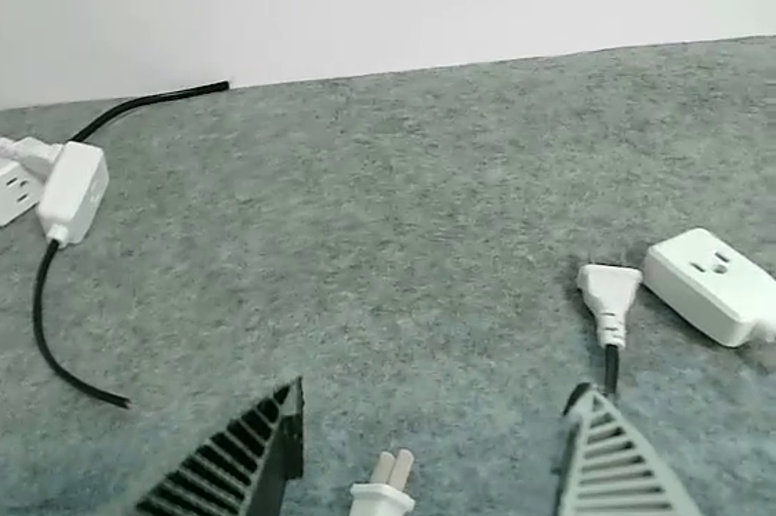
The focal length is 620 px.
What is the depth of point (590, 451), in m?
0.10
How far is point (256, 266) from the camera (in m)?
0.31
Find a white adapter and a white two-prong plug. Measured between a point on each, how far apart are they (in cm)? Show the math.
White adapter: at (715, 287), depth ≈ 24.2 cm
White two-prong plug: at (381, 504), depth ≈ 20.5 cm
Gap in the image plane ≈ 15.0 cm
Depth gap = 24.2 - 20.5 = 3.7 cm
Straight-line distance = sqrt(gap in the image plane^2 + depth gap^2) = sqrt(15.0^2 + 3.7^2) = 15.4 cm
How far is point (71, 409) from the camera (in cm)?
26.3
